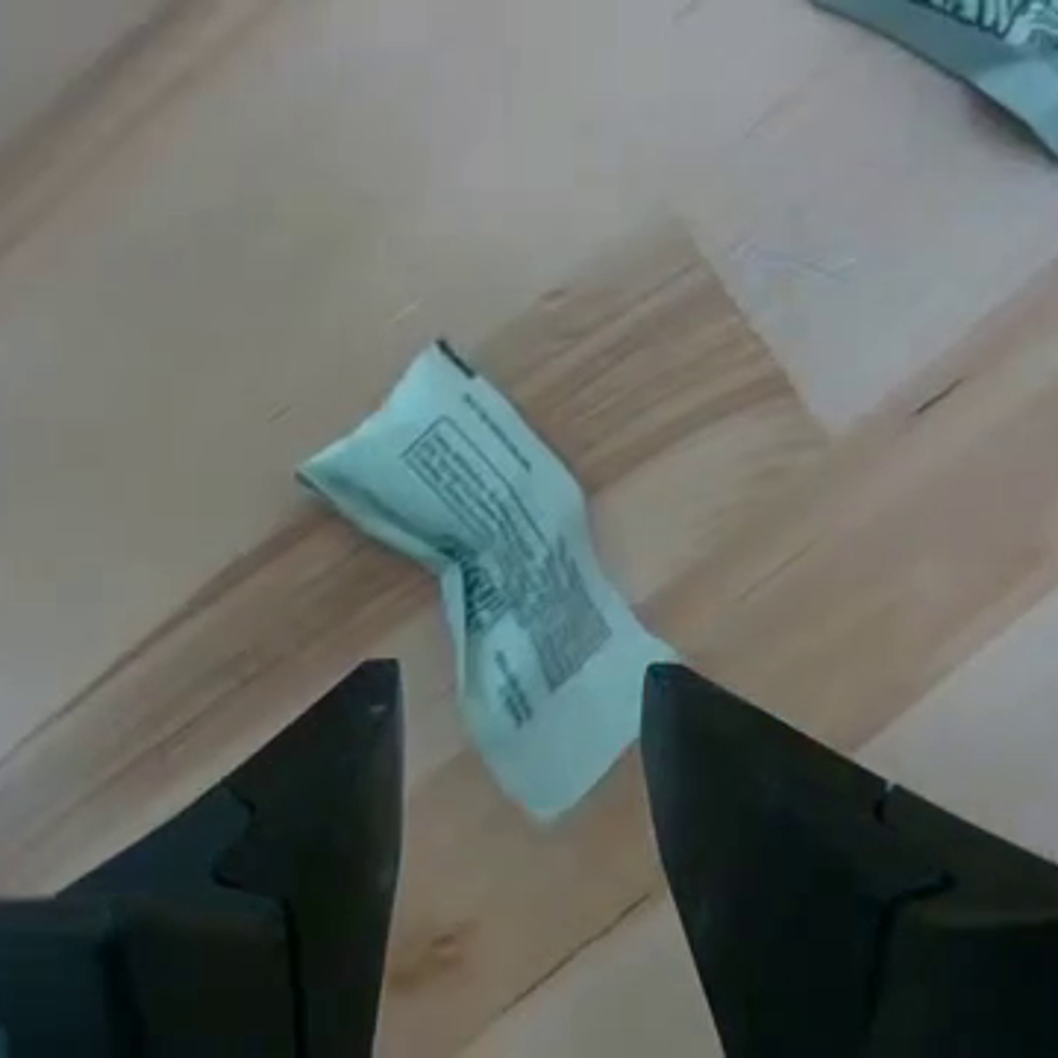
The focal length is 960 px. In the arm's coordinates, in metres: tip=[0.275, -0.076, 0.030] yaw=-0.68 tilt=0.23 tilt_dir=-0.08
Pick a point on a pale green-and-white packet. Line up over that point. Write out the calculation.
Pale green-and-white packet: pixel (498, 580)
Spot straight below the gripper: (491, 653)
Error right in the picture ≈ 0.002 m
Error up in the picture ≈ 0.009 m
Picture right, in the arm's axes = (cos(yaw), sin(yaw)) = (cos(-0.68), sin(-0.68)) = (0.778, -0.629)
Picture up, in the arm's axes = (-sin(yaw), cos(yaw)) = (0.629, 0.778)
Move = error right · picture right + error up · picture up = 0.002 · (0.778, -0.629) + 0.009 · (0.629, 0.778) = (0.007, 0.006) m
Target = tip + move = (0.275, -0.076) + (0.007, 0.006) = (0.282, -0.070) m
Length of the move = √(0.007² + 0.006²) = 0.009 m
Lined up before moving (within 0.02 m)? 0.009 < 0.02, so yes
